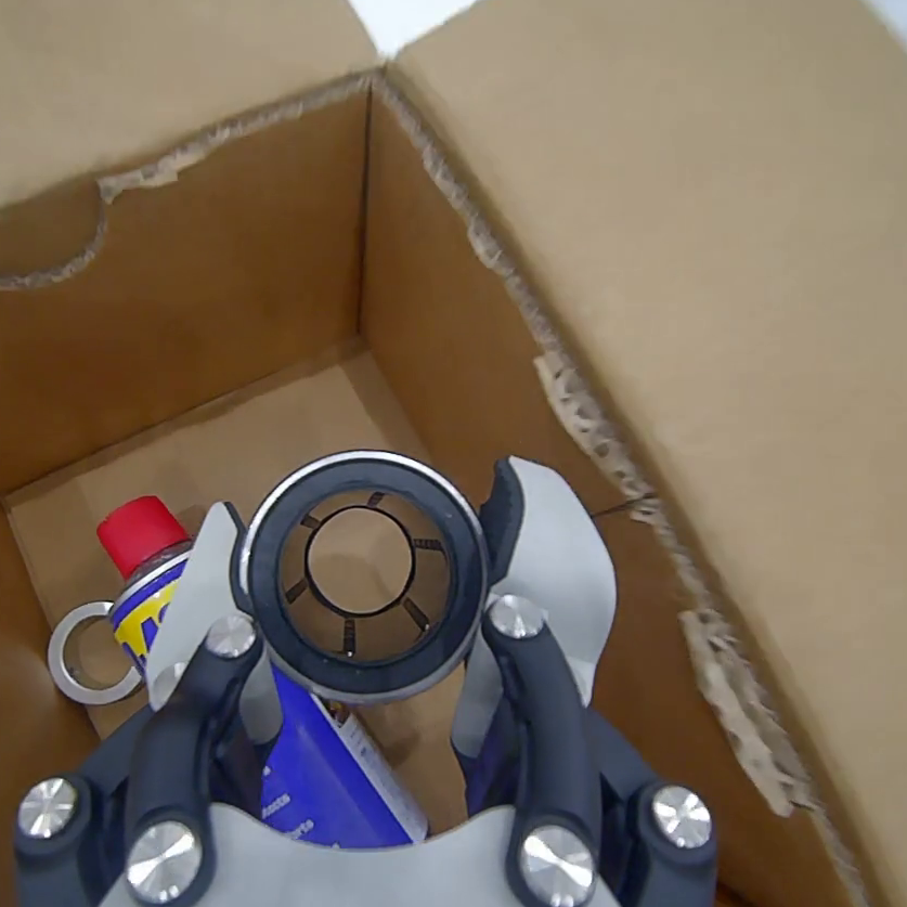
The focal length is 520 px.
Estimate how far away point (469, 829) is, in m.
0.06
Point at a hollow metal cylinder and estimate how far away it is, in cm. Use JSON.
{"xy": [364, 668], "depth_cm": 10.2}
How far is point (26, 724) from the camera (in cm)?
21.0
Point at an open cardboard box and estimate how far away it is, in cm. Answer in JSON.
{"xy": [138, 311], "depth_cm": 19.3}
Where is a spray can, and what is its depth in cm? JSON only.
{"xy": [147, 574], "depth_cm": 20.9}
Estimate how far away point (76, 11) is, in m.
0.14
